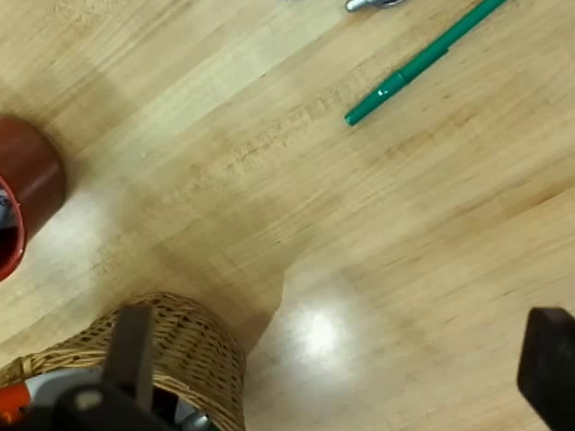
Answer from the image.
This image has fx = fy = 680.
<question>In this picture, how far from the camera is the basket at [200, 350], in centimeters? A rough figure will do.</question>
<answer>41 centimeters</answer>
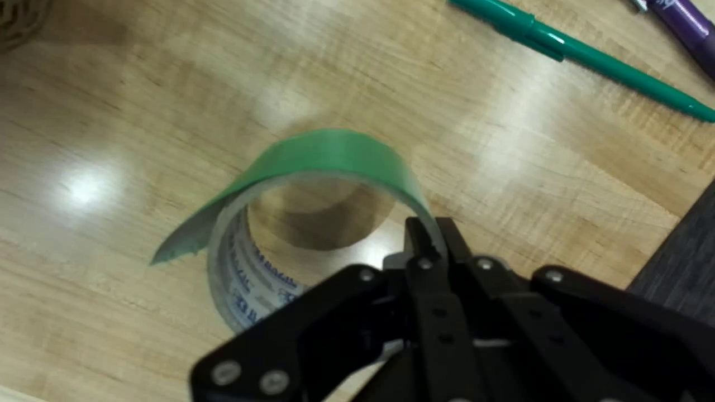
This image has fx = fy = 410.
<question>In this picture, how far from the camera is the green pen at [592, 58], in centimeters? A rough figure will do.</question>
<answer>19 centimeters</answer>
